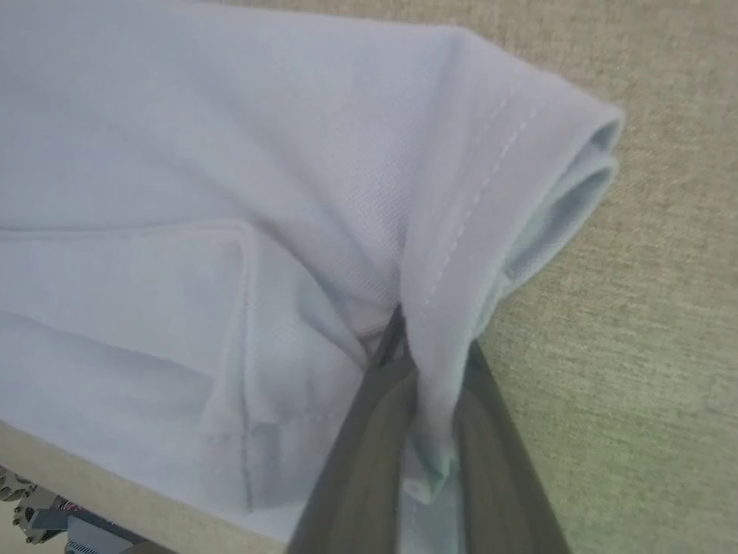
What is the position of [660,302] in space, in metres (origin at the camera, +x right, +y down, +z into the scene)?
(0.065, 0.006, 0.076)

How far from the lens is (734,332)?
0.237 feet

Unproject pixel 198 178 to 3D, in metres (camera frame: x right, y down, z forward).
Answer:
(-0.049, -0.028, 0.115)

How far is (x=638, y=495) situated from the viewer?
8.5 centimetres

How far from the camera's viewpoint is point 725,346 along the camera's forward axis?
73 millimetres

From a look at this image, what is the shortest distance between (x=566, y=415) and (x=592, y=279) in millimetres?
34

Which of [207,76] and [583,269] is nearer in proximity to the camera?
[583,269]

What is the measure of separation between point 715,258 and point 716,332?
0.016m

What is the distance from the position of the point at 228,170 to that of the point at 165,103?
3.3 centimetres

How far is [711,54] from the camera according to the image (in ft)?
0.220

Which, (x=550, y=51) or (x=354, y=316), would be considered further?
(x=354, y=316)

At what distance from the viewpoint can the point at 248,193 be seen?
112mm

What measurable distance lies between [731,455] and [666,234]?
0.055 metres

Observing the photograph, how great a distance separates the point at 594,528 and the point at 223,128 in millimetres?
152

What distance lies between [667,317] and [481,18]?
7.8 centimetres

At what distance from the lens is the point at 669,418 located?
0.079 m

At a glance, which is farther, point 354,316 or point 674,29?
point 354,316

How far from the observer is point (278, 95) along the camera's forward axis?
0.340 ft

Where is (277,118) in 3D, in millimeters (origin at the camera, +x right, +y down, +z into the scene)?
(-25, -43, 107)

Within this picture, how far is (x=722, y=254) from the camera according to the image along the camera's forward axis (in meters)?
0.071

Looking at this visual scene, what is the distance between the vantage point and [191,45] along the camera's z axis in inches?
4.46
